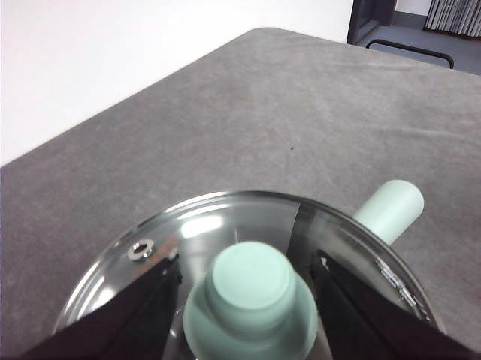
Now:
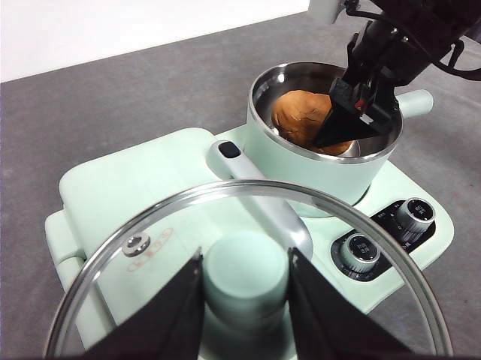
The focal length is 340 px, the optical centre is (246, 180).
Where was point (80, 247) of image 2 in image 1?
out of view
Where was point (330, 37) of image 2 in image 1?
[218, 96]
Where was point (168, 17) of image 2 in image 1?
out of view
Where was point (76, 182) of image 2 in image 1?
out of view
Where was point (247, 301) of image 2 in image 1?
moved
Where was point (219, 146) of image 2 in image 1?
out of view
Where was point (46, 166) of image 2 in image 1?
out of view
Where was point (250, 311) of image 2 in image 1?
moved
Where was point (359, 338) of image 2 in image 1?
on the gripper
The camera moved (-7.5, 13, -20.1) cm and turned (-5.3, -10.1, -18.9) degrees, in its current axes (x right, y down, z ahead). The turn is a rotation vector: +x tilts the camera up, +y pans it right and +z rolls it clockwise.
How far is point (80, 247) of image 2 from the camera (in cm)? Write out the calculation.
In image 1: out of view, so can't triangulate
Depth ≈ 29.3 cm
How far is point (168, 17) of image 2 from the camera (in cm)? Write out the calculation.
In image 1: out of view, so can't triangulate
Depth ≈ 63.1 cm
